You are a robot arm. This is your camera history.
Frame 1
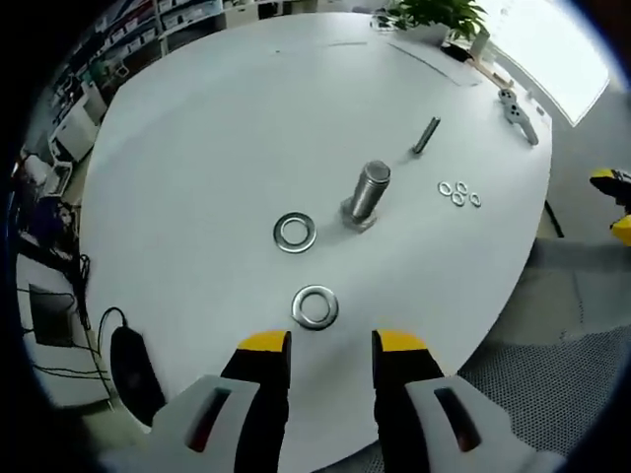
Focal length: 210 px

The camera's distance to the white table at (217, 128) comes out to 0.209m.
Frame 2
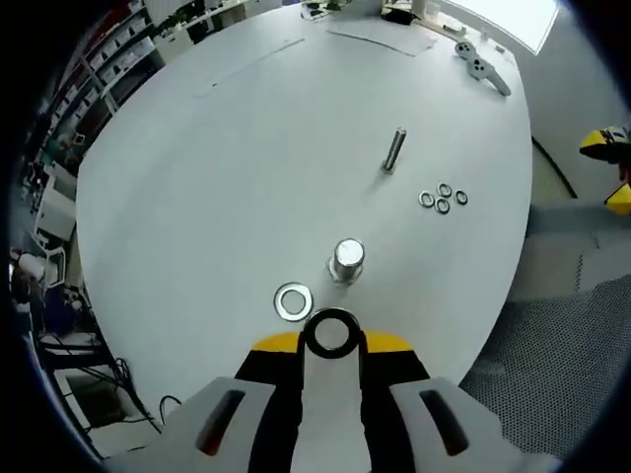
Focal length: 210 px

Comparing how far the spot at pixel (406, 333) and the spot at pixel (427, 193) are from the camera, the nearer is the spot at pixel (406, 333).
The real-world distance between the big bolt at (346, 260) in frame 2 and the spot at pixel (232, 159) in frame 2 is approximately 0.198m.
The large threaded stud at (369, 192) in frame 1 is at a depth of 0.132m.
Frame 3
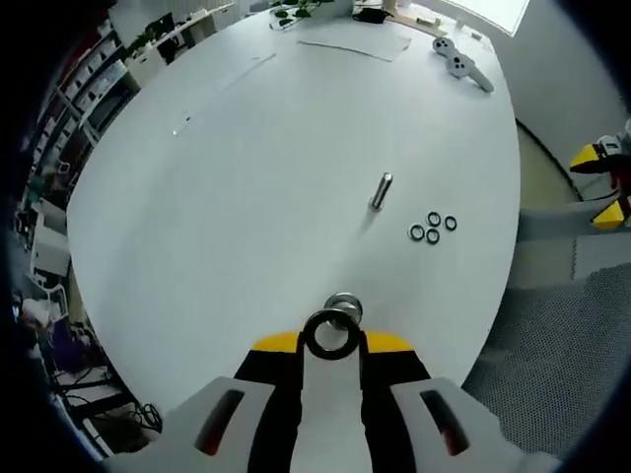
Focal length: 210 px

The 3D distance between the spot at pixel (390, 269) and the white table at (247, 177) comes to 0.199m.
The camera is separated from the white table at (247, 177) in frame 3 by 0.237m.
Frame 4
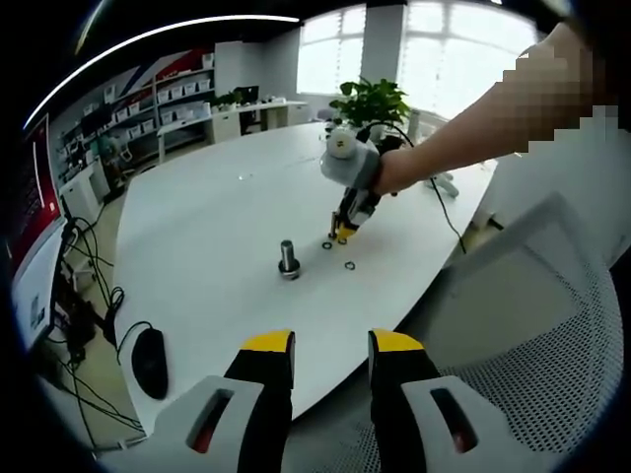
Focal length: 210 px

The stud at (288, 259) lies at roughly 0.312m from the camera.
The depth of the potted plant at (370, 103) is 0.840m.
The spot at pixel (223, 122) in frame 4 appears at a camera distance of 2.368m.
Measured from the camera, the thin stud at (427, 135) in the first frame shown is 0.183m away.
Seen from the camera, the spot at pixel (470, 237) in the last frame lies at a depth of 1.658m.
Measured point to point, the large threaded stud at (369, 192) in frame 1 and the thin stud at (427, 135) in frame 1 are 0.123m apart.
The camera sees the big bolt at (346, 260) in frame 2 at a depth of 0.125m.
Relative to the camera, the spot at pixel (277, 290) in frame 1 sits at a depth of 0.158m.
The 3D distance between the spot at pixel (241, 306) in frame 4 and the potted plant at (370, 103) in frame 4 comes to 0.995m.
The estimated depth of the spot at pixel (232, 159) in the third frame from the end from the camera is 0.225m.
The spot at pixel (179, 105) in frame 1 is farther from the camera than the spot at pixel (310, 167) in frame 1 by 0.031m.
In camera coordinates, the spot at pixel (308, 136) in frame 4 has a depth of 1.022m.
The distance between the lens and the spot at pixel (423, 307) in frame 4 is 0.313m.
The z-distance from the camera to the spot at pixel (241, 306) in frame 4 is 0.291m.
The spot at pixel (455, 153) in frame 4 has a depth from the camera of 0.219m.
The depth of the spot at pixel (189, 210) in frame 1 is 0.172m.
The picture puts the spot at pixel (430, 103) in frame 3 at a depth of 0.272m.
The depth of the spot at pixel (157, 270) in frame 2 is 0.191m.
